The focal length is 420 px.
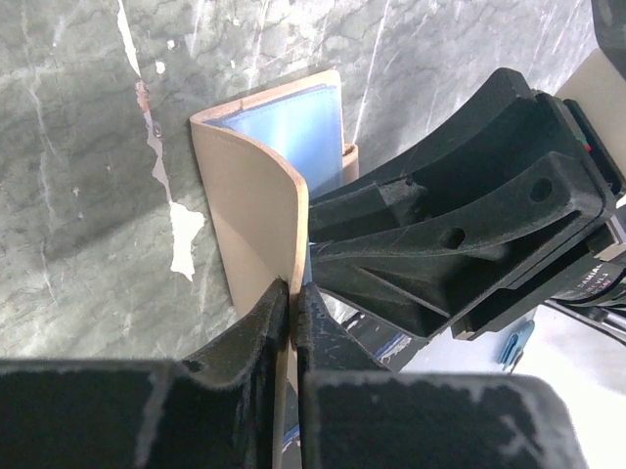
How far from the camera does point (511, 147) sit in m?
0.168

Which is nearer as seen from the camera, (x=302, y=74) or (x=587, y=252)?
(x=587, y=252)

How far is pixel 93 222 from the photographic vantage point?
0.499 ft

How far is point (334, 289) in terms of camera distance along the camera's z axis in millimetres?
190

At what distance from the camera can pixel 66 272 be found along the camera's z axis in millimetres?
152

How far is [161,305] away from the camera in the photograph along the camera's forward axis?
18.8cm

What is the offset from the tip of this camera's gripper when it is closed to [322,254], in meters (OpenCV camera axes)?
(0.010, -0.010, 0.023)

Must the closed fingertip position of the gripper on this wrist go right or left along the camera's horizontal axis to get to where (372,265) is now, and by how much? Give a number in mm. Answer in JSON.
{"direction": "right", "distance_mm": 30}

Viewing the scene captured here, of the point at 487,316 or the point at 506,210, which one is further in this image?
the point at 487,316

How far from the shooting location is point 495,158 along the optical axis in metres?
0.173

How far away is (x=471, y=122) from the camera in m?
0.169

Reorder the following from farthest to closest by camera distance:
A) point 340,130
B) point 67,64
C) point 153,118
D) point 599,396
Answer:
point 599,396
point 340,130
point 153,118
point 67,64

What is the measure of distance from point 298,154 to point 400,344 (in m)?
0.250

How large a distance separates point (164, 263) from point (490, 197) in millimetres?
132

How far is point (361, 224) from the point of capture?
0.622ft

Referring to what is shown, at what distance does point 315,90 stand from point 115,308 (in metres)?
0.131

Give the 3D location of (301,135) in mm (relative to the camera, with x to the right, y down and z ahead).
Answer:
(-5, -46, 198)

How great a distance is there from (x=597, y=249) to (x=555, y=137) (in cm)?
4.2

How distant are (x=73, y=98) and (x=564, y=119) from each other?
0.542ft

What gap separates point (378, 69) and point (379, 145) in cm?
4.5

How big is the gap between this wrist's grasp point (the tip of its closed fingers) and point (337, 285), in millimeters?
43

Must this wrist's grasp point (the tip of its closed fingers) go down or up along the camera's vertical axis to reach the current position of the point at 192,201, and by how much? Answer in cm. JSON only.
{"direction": "up", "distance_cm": 3.2}

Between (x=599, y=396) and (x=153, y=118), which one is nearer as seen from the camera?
(x=153, y=118)

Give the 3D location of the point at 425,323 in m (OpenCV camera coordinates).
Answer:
(0.052, 0.041, 0.194)

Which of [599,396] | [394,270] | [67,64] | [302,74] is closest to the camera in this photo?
[67,64]

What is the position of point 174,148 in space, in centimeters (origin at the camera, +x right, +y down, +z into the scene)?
(-5.4, -3.4, 16.4)

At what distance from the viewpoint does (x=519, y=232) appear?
0.445ft
